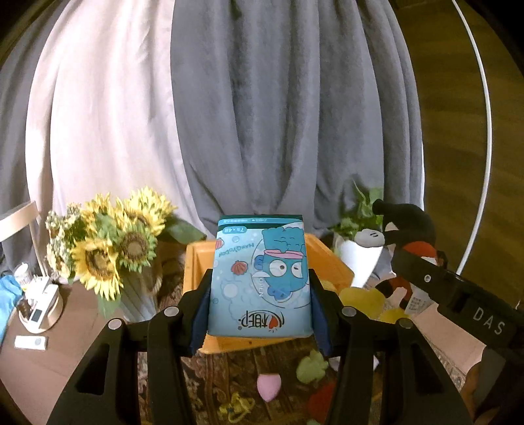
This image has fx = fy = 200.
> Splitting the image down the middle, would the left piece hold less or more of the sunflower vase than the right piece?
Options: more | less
more
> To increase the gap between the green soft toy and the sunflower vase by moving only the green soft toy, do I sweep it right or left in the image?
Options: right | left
right
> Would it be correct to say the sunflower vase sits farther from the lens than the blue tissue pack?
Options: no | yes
yes
